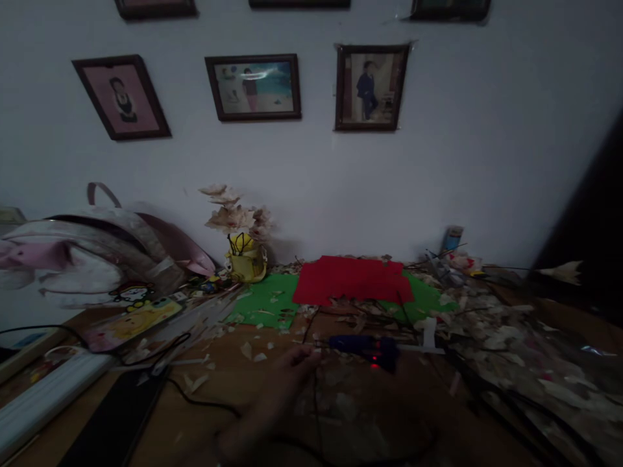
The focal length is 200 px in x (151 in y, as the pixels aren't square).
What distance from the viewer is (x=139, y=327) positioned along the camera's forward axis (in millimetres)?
429

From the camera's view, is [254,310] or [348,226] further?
[348,226]

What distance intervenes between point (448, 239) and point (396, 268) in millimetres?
211

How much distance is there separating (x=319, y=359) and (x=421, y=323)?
0.798 ft

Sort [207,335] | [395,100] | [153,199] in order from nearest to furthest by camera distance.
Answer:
[207,335]
[395,100]
[153,199]

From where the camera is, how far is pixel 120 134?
0.519 metres

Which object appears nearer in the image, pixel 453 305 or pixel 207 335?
pixel 207 335

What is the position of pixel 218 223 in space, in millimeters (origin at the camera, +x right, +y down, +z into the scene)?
(-164, -24, 361)

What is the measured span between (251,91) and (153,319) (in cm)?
71.9

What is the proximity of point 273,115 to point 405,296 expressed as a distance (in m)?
0.676

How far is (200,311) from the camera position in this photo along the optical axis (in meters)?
0.485

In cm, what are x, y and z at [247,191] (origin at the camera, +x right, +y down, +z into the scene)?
(-19.1, -16.8, 60.7)

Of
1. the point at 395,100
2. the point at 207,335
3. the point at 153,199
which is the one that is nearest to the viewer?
the point at 207,335

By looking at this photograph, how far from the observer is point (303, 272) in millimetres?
580

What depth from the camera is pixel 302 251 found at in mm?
687

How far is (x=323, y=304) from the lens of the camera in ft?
1.632

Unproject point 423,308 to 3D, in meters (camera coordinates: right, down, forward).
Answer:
(0.258, 0.229, 0.465)

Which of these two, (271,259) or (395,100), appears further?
(271,259)

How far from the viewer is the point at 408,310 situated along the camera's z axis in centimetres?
46.0

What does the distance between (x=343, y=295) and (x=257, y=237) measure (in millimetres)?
289

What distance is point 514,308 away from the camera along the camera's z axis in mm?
453

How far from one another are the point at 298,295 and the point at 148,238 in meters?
0.423

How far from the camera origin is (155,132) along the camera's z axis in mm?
520
